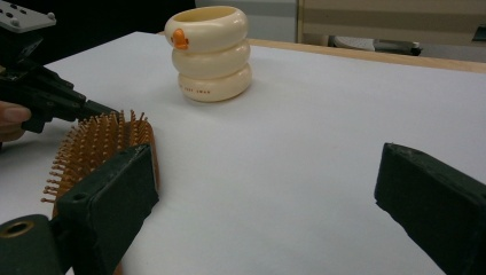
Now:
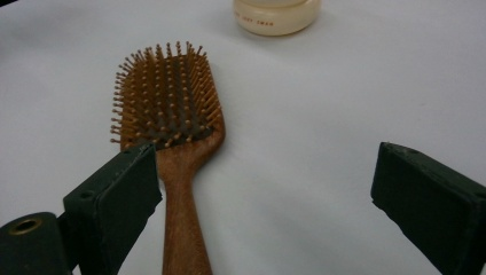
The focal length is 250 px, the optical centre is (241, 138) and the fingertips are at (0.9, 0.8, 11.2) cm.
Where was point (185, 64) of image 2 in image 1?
[124, 127]
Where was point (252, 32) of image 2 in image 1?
[196, 100]
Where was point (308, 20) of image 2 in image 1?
[242, 87]
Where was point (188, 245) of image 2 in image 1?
out of view
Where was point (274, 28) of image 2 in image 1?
[212, 95]
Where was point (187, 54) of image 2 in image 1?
[130, 120]
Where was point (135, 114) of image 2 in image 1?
[70, 172]
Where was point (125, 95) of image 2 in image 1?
[63, 158]
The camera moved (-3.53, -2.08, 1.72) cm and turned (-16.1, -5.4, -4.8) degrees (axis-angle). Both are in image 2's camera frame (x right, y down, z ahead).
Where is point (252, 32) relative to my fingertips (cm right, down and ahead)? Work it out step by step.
In image 1: (196, 100)
Lens distortion: small
Corrected for the turn = (196, 100) rotated by (16.1, 5.4, 4.8) degrees = (224, 21)
Disparity in x = 224 − 252 = -28 px
Pixels from centre = 224 − 241 = -17 px
Depth = (focal length × move right − pixels from centre × move ahead) / disparity = (250 × (-3.53) − (-17) × 1.72) / (-28) = (-882.5 − (-29.24)) / (-28) = -853.26 / (-28) = 30.5 cm
Right of the camera = (x − centre x) × depth / focal length = (252 − 241) × 30.5 / 250 = 1.3 cm
Down from the camera = (y − centre y) × depth / focal length = (32 − 138) × 30.5 / 250 = -12.9 cm
From the fingertips = (right, down, depth) − fingertips = (1.3, -12.9, 30.5) − (0.9, 0.8, 11.2) = (0.4, -13.7, 19.3) cm
Would the fingertips close on that exact spot? no
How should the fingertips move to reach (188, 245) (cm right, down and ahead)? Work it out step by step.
In image 1: out of view, so can't triangulate
Depth ≈ 14.1 cm
Right of the camera = (x − centre x) × depth / focal length = (188 − 241) × 14.1 / 250 = -3.0 cm
Down from the camera = (y − centre y) × depth / focal length = (245 − 138) × 14.1 / 250 = 6.0 cm
From the fingertips = (right, down, depth) − fingertips = (-3.0, 6.0, 14.1) − (0.9, 0.8, 11.2) = (-3.9, 5.2, 2.9) cm
Would the fingertips close on that exact spot? no
